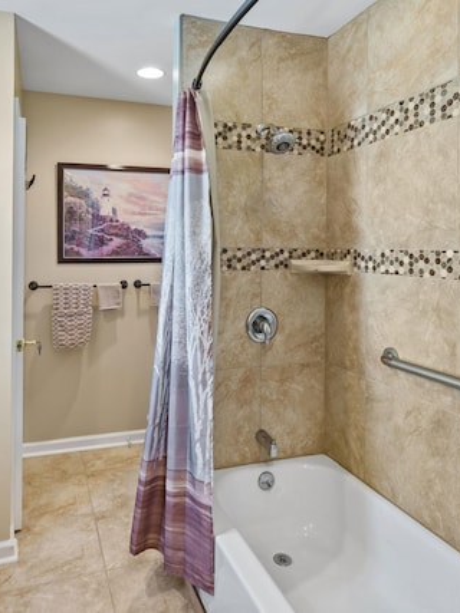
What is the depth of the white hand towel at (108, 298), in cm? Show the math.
Opposite edges: (109, 283), (109, 310)
Real size ≈ 19.2 cm
Size in pixels = 310 − 283 = 27 px
Focal length ≈ 470 px
Distance from the camera = focal length × real size ÷ size in pixels = 470 × 19.2 ÷ 27 = 334.2 cm
